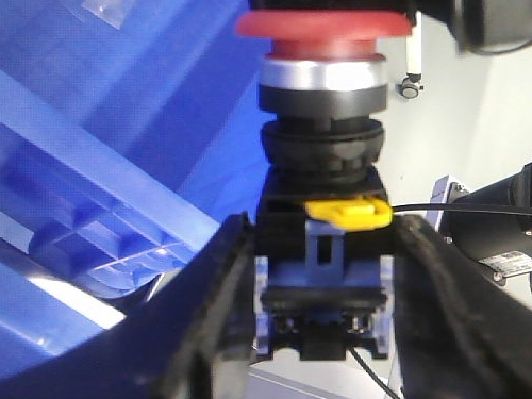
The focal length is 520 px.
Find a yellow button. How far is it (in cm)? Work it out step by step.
Pixel: (368, 213)
Edge pixels: (310, 217), (391, 212)
Size in pixels = √((391 − 310)² + (217 − 212)²) = 81 px
True size ≈ 1.8 cm
Depth = focal length × true size / size in pixels = 520 × 1.8 / 81 = 11.6 cm
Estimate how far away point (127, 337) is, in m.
0.076
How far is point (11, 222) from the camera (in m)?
0.310
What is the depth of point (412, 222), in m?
0.120
